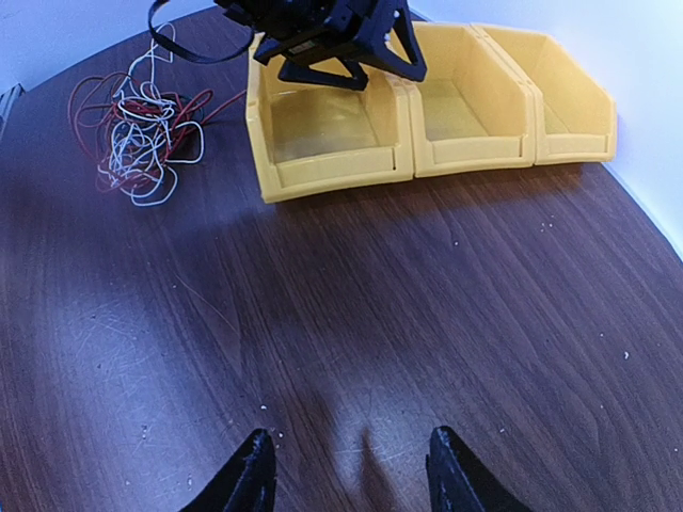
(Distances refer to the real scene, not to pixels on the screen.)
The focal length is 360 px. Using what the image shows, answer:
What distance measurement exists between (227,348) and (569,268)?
0.284m

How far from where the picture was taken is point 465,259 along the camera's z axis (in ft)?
0.908

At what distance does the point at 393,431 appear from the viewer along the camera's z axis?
0.213m

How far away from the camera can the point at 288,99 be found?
367 mm

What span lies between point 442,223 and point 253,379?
19.1 cm

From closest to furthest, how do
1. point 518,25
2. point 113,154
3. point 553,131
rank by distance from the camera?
point 113,154, point 553,131, point 518,25

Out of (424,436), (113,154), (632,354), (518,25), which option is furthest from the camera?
(518,25)

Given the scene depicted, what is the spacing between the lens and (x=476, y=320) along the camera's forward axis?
0.252 meters

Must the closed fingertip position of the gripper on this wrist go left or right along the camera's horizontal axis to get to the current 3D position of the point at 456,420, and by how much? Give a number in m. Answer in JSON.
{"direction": "right", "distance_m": 0.071}

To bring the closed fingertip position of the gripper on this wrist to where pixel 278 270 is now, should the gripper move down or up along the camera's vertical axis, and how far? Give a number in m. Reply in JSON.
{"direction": "up", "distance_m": 0.042}

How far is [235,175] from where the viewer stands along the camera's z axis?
0.316 meters

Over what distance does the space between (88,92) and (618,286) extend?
701 mm

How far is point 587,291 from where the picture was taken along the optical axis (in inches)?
10.35

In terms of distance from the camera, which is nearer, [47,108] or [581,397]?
[581,397]

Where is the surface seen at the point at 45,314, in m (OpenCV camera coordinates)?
(-0.268, 0.054, 0.241)

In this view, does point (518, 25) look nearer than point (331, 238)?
No

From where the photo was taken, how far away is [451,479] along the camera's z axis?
0.073 meters

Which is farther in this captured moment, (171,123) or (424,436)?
(171,123)

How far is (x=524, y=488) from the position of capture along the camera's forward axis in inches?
7.49

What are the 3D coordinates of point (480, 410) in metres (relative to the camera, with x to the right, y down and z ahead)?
(0.091, 0.106, 0.220)

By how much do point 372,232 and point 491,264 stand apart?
0.326ft

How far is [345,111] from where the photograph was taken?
0.356 m

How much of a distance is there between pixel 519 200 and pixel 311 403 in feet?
0.825

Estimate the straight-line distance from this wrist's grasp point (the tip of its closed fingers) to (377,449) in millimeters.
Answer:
136

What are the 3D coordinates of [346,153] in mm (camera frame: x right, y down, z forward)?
(0, -77, 269)

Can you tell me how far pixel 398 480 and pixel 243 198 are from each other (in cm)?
25.0

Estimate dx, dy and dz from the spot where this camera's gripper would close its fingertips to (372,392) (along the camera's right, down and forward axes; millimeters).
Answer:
(16, 36, 134)
